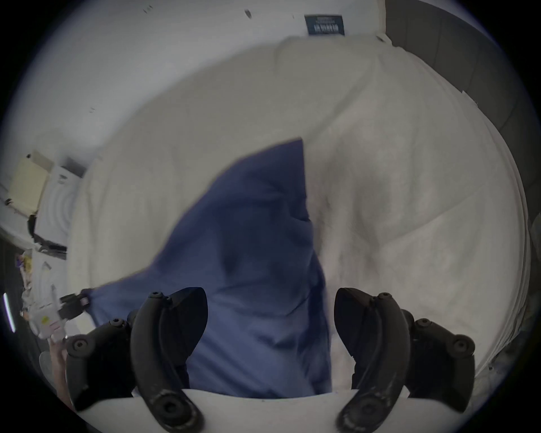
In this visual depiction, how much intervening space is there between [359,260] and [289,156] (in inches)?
5.24

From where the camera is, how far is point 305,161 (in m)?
0.170

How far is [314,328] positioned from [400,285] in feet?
0.301

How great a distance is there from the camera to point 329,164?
161 mm

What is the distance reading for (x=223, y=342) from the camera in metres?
0.135

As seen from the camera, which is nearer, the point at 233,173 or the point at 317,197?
the point at 317,197

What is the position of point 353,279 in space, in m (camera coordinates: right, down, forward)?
(0.074, 0.057, 0.125)

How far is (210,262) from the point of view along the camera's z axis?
0.539ft

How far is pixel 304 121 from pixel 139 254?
1.067 ft

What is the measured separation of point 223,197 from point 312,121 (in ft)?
0.505

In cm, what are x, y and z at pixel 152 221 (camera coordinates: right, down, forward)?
(-18.9, 0.7, 21.1)

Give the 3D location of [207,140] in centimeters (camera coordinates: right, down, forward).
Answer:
(-10.2, -12.4, 22.9)

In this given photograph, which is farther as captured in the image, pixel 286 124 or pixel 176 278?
pixel 286 124

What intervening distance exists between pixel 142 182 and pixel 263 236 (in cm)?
28.4

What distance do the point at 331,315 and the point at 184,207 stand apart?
215mm

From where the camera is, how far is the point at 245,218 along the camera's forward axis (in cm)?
16.8

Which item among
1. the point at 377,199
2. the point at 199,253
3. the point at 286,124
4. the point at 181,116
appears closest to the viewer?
the point at 377,199

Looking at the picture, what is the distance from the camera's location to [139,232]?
21.4cm

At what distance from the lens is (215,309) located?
0.487 feet

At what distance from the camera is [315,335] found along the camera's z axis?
11.9 centimetres

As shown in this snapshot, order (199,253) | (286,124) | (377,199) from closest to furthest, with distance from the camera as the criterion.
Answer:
1. (377,199)
2. (199,253)
3. (286,124)

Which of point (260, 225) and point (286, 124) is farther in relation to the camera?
point (286, 124)

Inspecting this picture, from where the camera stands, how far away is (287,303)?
13.2cm
